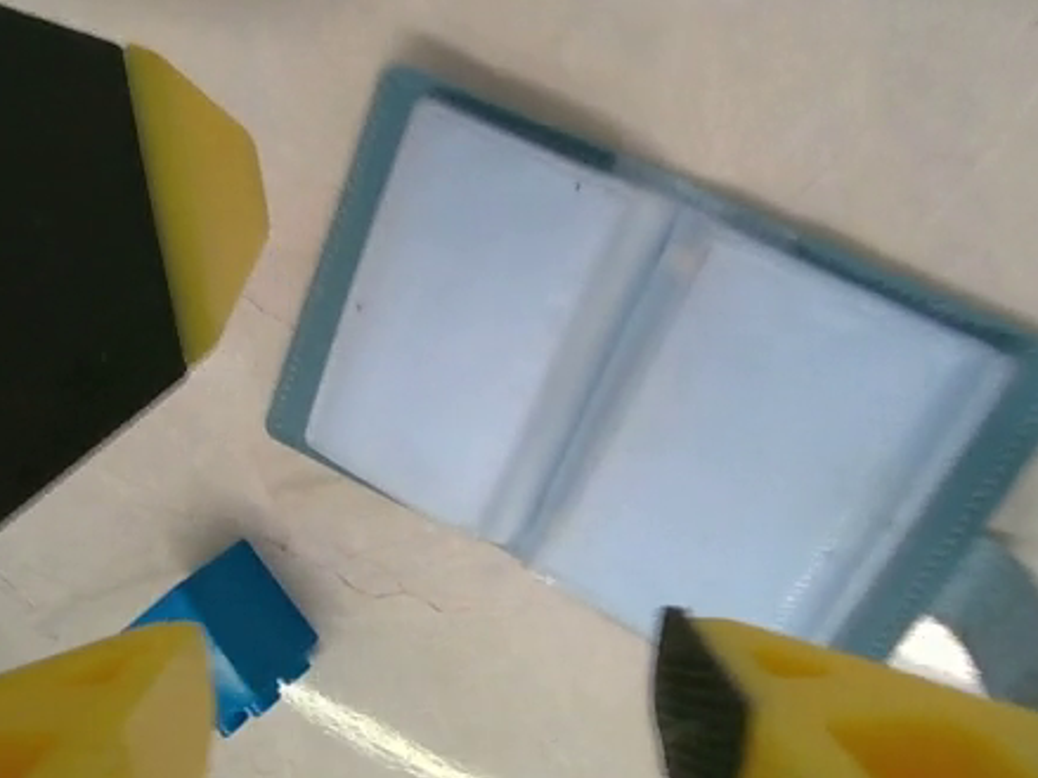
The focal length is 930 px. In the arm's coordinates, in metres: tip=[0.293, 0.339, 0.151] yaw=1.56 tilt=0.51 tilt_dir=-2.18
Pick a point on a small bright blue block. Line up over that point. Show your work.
Small bright blue block: pixel (261, 639)
Going straight down, the gripper lands at: (673, 382)
Error right in the picture ≈ -0.112 m
Error up in the picture ≈ -0.085 m
Picture right, in the arm's axes = (cos(yaw), sin(yaw)) = (cos(1.56), sin(1.56)) = (0.011, 1.000)
Picture up, in the arm's axes = (-sin(yaw), cos(yaw)) = (-1.000, 0.011)
Move = error right × picture right + error up × picture up = -0.112 × (0.011, 1.000) + (-0.085) × (-1.000, 0.011) = (0.084, -0.113) m
New position = tip + move = (0.293, 0.339) + (0.084, -0.113) = (0.377, 0.226) m
Length of the move = √(0.084² + (-0.113)²) = 0.141 m
Already lined up (within 0.02 m)? 0.141 ≥ 0.02, so no
